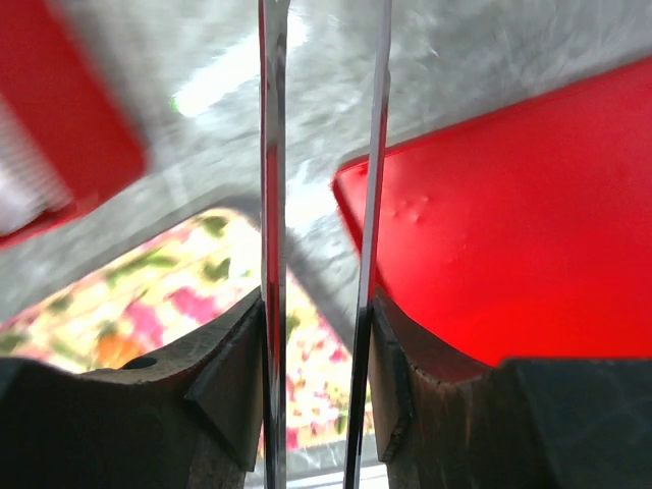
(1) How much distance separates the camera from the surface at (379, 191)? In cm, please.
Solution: The depth is 22.8 centimetres.
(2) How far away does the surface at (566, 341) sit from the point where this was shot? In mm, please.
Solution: Somewhere near 259 millimetres.
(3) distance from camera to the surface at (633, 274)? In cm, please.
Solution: 22.8 centimetres or so.
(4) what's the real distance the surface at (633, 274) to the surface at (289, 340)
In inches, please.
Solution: Roughly 8.7 inches in a straight line.
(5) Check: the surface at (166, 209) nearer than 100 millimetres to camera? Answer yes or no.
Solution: no
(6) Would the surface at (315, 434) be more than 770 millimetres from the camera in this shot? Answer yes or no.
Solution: no
